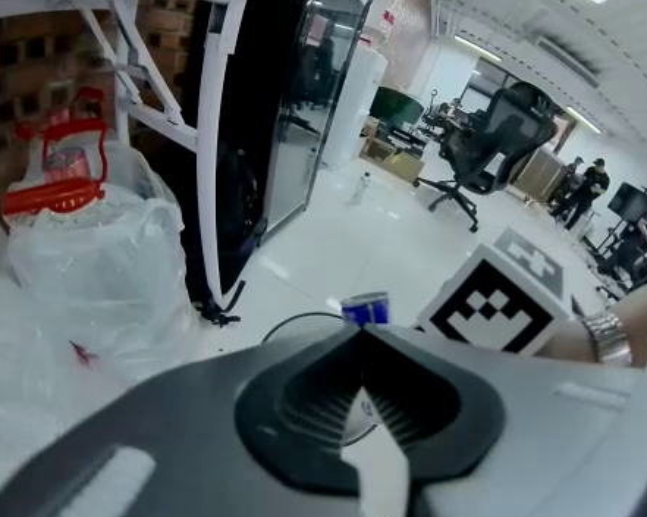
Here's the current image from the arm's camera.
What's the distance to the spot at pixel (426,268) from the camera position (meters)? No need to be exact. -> Roughly 1.03 m
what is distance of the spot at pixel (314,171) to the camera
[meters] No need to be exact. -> Roughly 0.92 m
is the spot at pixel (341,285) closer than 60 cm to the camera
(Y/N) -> N
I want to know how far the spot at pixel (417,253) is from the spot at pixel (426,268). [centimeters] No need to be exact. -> Roughly 10 cm
